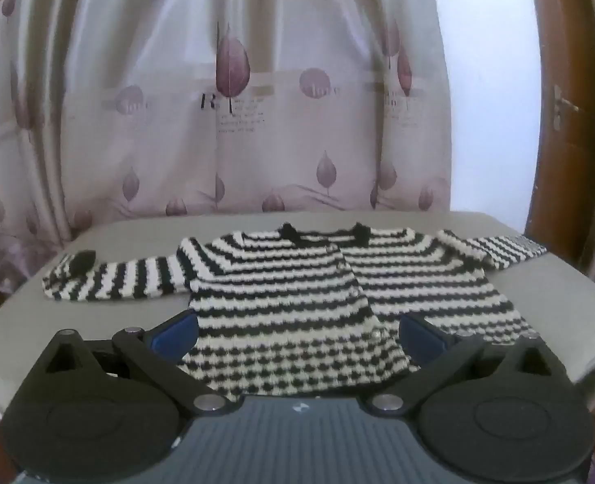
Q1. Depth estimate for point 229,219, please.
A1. 0.714 m

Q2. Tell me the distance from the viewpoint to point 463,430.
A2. 0.045 m

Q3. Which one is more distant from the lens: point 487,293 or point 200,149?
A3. point 200,149

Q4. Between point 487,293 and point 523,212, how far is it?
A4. 0.731 m

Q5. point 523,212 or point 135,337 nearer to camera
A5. point 135,337

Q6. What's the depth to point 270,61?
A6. 0.588 m

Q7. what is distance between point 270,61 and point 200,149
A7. 0.263 m

